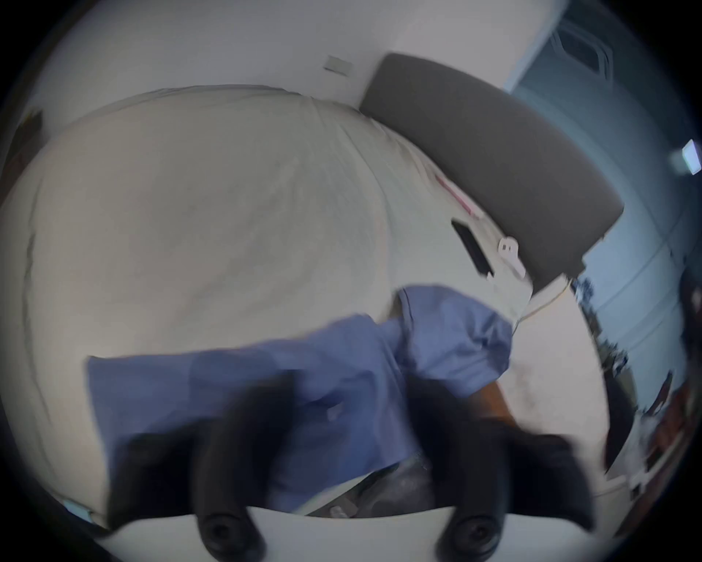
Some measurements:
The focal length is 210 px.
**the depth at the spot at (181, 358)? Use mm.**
~109 mm

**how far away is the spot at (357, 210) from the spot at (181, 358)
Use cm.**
~30 cm

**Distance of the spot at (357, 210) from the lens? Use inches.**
~13 in

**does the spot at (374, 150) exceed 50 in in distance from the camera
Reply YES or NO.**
NO

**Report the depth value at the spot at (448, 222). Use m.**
~0.47 m

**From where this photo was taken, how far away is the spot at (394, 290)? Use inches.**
~10 in

